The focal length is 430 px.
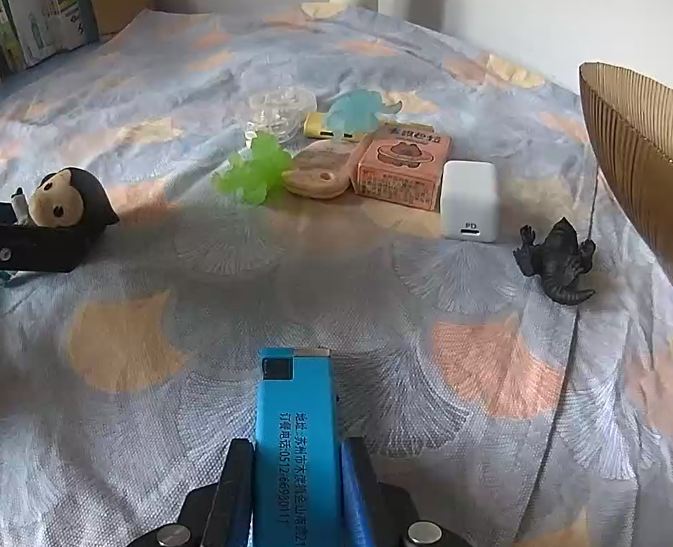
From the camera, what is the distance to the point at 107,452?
114mm

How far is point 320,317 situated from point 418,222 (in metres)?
0.074

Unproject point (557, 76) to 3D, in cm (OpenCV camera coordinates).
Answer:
(23.2, -21.2, 37.5)

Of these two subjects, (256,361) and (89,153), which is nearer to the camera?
(256,361)

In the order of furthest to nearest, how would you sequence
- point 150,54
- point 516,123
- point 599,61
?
point 150,54, point 599,61, point 516,123

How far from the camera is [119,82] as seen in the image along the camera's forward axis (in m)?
0.354

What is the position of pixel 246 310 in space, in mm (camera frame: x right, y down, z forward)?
(-34, 14, 159)

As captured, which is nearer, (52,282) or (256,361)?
(256,361)

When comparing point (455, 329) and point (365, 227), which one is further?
point (365, 227)

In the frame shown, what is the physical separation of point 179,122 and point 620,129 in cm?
26.6

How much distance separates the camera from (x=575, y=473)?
0.383 feet

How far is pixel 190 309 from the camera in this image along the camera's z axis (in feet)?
0.520

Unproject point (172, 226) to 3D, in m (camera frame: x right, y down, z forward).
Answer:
(-0.077, -0.024, 0.194)

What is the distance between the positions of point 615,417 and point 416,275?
0.325 ft

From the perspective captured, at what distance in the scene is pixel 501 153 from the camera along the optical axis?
0.850ft

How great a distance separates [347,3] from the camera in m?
0.362

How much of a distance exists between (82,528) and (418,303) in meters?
0.142

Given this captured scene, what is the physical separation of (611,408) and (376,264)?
112 millimetres

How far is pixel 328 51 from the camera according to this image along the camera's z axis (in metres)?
0.339

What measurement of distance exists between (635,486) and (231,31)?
0.507m

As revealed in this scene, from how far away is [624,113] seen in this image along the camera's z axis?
10.42 inches

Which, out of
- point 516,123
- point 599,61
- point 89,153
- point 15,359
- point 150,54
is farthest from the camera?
point 150,54

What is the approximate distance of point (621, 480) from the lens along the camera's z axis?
114mm
